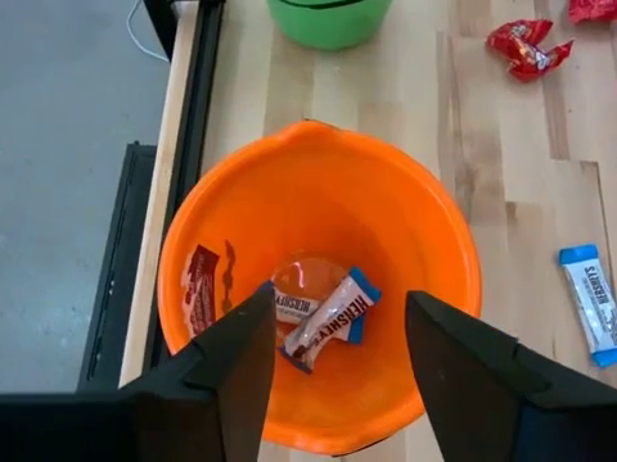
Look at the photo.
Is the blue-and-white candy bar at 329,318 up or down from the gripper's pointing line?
Down
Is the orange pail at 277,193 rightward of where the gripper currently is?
No
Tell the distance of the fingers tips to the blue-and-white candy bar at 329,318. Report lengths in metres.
0.196 m
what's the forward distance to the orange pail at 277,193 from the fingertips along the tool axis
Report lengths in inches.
6.7 in
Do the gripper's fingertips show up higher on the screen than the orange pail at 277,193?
No
